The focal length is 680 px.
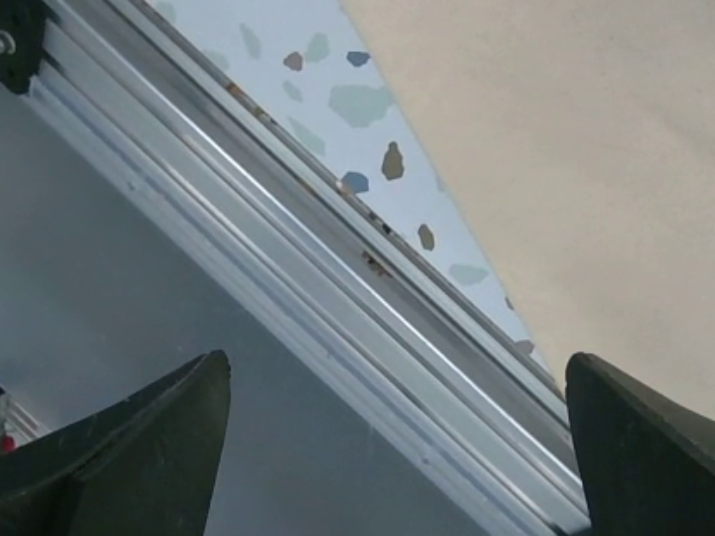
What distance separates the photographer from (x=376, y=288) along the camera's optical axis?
357mm

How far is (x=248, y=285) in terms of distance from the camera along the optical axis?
40.7 cm

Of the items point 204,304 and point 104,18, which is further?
point 204,304

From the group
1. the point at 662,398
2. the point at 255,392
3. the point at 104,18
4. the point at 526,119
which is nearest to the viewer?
the point at 662,398

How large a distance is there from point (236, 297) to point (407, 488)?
16.2 cm

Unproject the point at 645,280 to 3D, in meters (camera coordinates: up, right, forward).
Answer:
(-0.005, 0.116, 0.265)

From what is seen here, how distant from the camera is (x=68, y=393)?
0.653m

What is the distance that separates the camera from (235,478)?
0.555 meters

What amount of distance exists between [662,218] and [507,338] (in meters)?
0.103

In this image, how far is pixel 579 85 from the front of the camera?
240 millimetres

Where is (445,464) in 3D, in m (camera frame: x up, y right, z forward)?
(-0.115, 0.052, 0.392)

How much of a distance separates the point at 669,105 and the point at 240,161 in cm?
21.7

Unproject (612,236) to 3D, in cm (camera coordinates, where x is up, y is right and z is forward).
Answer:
(1.2, 10.1, 26.3)

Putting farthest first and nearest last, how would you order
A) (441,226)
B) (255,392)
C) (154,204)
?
(255,392), (154,204), (441,226)

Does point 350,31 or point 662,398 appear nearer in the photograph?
point 662,398

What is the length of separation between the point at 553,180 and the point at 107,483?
217 millimetres

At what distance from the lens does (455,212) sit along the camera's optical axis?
0.990 ft

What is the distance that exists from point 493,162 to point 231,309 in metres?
0.217

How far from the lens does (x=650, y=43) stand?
0.720 ft

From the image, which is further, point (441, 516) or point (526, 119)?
point (441, 516)

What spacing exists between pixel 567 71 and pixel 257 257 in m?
0.213

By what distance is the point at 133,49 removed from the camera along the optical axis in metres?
0.365

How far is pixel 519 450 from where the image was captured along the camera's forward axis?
36.0 centimetres
